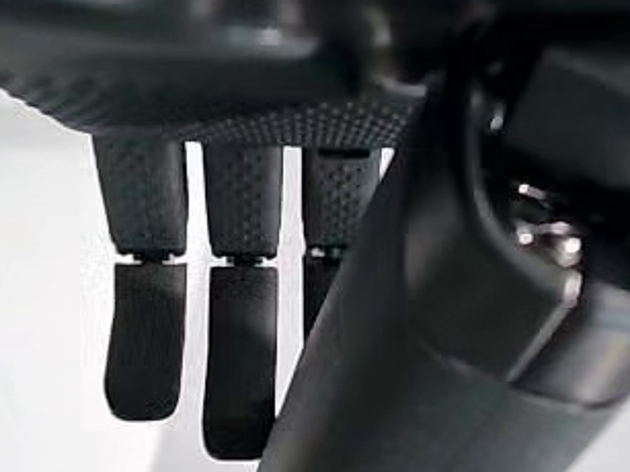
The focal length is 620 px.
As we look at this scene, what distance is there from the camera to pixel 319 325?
7.8cm

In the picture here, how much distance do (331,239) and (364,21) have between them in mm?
78

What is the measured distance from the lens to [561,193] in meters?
0.062

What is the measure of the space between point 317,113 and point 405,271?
25 mm

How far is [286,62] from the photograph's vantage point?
6.6 cm

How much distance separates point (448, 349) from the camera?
6.2 centimetres

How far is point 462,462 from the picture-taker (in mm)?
67

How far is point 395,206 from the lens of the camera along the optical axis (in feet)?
0.215

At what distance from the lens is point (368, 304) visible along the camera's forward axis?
0.223ft

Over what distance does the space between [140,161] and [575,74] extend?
0.280 feet

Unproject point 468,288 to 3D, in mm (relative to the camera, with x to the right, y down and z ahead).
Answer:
(15, 5, 59)

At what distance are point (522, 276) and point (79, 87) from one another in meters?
0.051

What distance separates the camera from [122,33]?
6.2cm

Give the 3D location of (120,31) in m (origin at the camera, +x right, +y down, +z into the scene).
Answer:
(-0.018, -0.018, 0.062)

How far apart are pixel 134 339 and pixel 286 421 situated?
0.065m

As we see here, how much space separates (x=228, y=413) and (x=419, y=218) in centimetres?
9.2

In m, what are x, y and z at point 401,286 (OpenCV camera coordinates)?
(0.009, 0.005, 0.064)

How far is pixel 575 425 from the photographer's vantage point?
0.064 m
